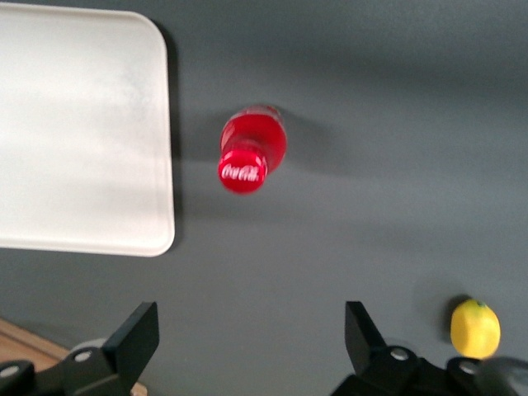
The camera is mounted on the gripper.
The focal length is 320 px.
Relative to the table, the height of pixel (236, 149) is 17.8 centimeters.
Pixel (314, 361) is 0.0 centimeters above the table.
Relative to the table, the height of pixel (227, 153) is 17.9 centimeters.
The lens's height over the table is 34.9 centimeters.
